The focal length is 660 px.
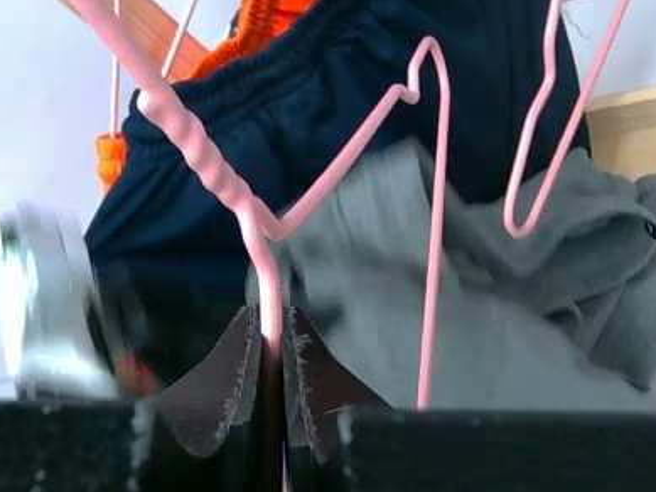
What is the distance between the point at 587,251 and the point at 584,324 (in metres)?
0.058

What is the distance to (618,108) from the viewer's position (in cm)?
65.9

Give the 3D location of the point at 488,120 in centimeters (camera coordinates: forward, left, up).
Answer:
(51.7, -12.4, 9.9)

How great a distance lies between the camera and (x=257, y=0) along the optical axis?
1.572 ft

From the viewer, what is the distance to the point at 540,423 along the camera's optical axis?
44mm

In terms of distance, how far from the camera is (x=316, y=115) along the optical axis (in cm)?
42.1

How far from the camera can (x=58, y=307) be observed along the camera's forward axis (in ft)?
0.852

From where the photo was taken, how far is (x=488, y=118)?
516 millimetres

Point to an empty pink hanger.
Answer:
[188, 135]

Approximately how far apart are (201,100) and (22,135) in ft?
2.067

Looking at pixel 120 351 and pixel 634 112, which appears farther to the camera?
pixel 634 112

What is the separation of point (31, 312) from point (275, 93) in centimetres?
21.7

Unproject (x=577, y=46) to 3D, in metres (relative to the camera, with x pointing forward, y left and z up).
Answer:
(0.777, -0.291, 0.235)

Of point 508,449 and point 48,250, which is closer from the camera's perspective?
point 508,449

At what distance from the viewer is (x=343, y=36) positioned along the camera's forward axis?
16.85 inches

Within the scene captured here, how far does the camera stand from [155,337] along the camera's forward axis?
11.47 inches

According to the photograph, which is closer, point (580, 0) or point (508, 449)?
point (508, 449)

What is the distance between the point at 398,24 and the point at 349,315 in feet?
0.663
